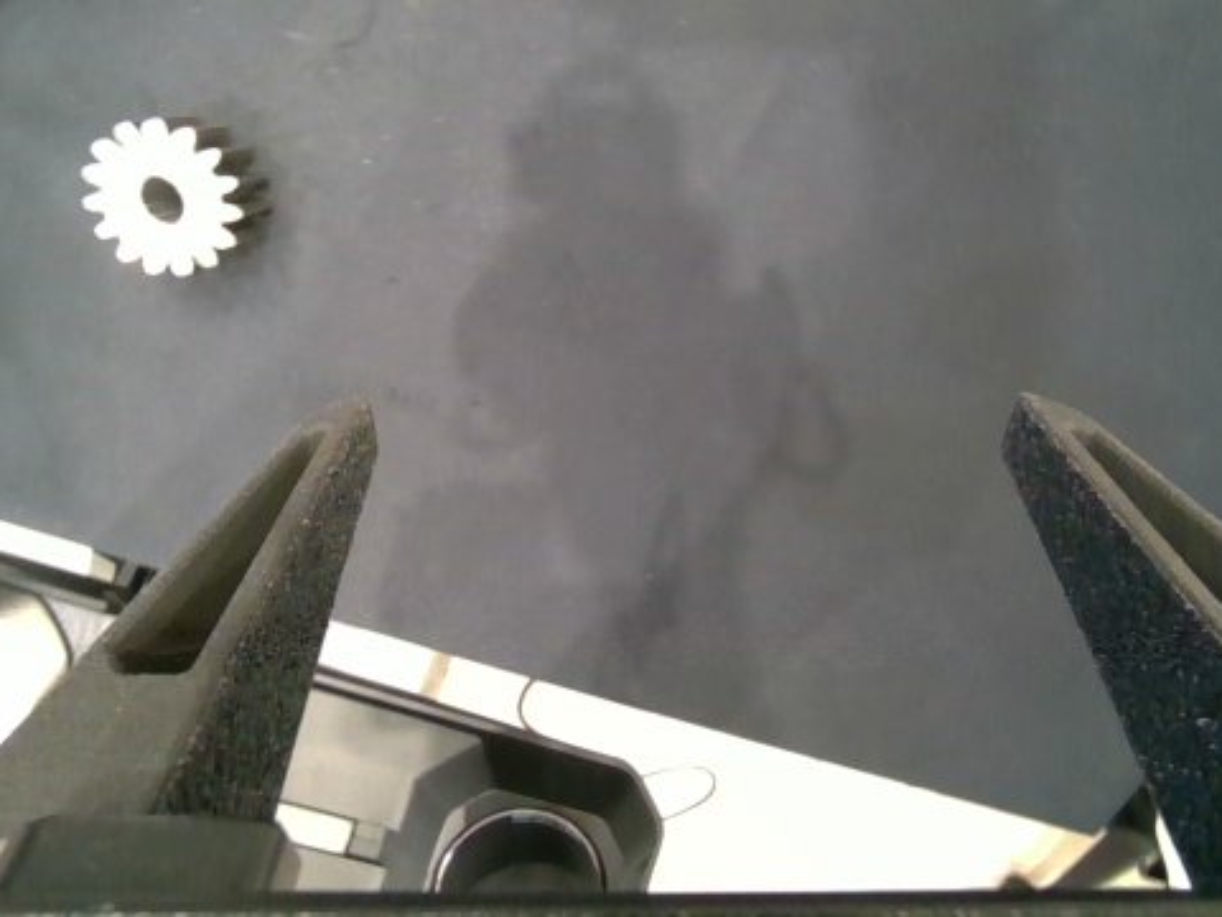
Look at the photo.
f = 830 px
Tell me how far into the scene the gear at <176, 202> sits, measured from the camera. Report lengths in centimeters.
Maybe 28.2 cm.
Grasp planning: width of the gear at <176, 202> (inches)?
Looks like 2.0 in.
